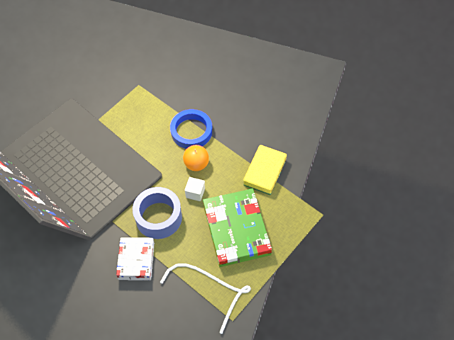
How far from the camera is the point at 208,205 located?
1355 mm

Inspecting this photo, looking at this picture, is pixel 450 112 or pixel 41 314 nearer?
pixel 41 314

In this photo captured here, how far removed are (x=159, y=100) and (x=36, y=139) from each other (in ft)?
1.019

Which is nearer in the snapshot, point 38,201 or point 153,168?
point 38,201

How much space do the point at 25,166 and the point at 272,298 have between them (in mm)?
982

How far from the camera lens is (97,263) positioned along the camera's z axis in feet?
4.342

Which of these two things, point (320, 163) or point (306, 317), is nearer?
point (306, 317)

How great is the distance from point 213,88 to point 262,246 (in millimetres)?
466

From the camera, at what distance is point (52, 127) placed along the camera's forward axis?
148.9 cm

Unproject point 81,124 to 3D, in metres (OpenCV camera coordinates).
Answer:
(-0.352, -0.111, 1.494)

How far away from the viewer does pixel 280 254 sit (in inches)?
52.27

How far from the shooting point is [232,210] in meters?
1.348

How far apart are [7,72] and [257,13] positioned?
4.603 ft

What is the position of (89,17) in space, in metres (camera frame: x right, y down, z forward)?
(-0.380, -0.421, 1.697)

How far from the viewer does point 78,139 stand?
1471 mm

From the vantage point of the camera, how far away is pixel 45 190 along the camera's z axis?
1400 mm

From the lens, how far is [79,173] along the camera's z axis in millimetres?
1421
